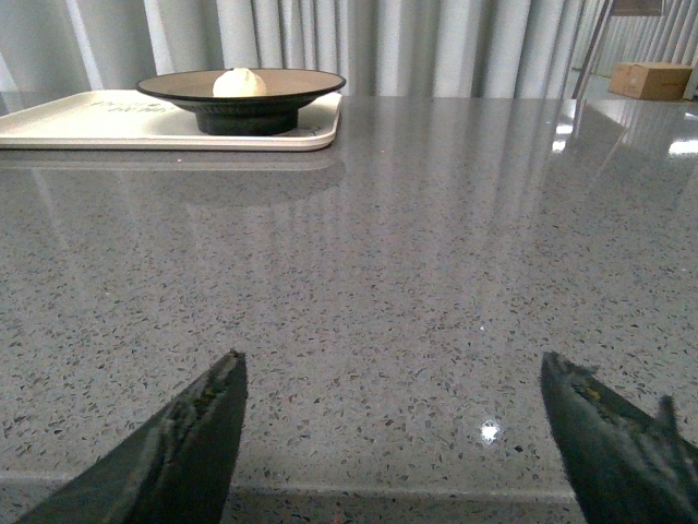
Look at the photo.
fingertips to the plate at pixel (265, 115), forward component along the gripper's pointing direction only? 37.0 cm.
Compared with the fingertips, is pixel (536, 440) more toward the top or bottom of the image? Bottom.
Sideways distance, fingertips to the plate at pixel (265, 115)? Left by 9.2 cm.
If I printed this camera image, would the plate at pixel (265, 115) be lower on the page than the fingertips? No.
